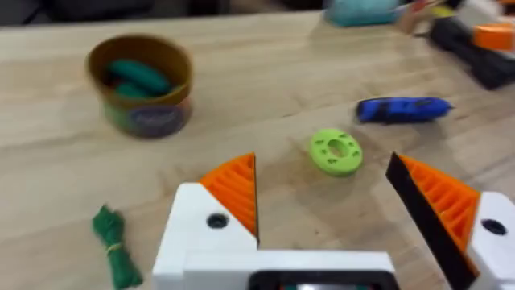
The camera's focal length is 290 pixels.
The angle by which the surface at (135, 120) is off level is 86°.
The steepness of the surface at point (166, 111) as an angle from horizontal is 86°.
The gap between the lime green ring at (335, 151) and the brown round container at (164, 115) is 200 millimetres.
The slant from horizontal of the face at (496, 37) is 88°.
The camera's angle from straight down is 38°.
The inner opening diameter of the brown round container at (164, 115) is 122 millimetres.
